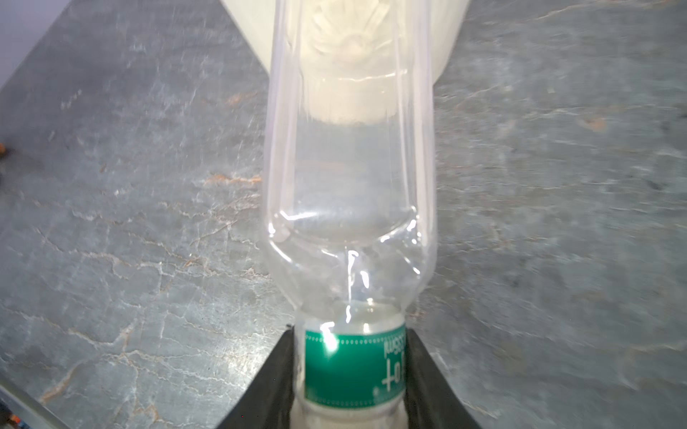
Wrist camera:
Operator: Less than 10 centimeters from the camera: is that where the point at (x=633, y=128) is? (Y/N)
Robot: N
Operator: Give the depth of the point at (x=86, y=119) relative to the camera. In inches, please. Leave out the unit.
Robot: 13.0
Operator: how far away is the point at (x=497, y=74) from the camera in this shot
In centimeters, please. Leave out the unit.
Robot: 25.4
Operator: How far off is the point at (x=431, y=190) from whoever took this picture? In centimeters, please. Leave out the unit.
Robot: 22.9
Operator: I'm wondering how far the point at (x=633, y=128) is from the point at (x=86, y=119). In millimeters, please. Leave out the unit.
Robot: 630
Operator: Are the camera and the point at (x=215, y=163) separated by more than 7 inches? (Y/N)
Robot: Y
